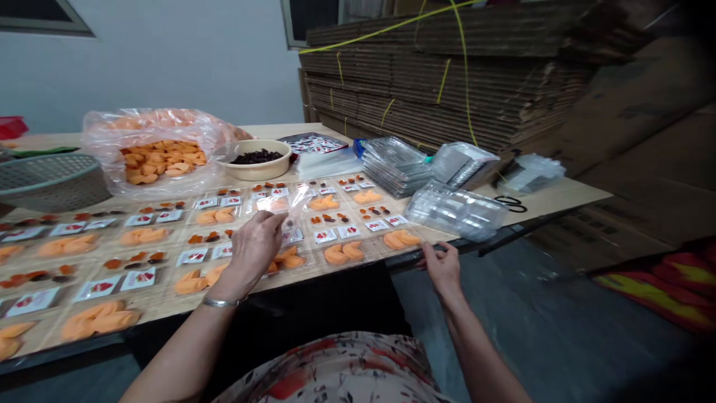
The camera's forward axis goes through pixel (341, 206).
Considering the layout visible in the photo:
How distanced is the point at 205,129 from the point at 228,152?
0.346 feet

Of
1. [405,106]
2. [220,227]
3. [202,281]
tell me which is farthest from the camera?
[405,106]

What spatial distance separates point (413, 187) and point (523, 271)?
1299 mm

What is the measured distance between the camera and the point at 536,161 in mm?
520

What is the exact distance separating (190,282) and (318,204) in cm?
33.0

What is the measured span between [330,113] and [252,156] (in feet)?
1.90

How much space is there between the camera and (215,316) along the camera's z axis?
218 mm

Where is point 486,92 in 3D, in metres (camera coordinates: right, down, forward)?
(0.361, -0.375, 0.436)

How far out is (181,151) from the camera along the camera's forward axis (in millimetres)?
638

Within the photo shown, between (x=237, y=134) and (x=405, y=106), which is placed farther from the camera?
(x=237, y=134)

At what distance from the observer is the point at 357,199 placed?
20.69 inches

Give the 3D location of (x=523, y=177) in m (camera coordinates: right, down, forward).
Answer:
(0.557, -0.117, 0.535)

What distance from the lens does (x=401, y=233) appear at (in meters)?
0.41

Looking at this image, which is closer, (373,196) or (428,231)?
(428,231)

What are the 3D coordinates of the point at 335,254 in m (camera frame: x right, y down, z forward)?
(-0.013, 0.130, 0.358)

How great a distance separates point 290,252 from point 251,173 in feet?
1.21

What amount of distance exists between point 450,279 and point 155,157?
0.94 m

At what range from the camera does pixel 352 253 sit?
369 mm

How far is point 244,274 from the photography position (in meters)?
0.24

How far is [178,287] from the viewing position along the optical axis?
303mm

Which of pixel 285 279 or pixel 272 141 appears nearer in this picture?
pixel 285 279

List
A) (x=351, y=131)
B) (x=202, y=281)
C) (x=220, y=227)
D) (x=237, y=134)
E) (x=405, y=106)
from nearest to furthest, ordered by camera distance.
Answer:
(x=202, y=281) < (x=220, y=227) < (x=405, y=106) < (x=237, y=134) < (x=351, y=131)

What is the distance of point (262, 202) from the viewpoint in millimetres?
488
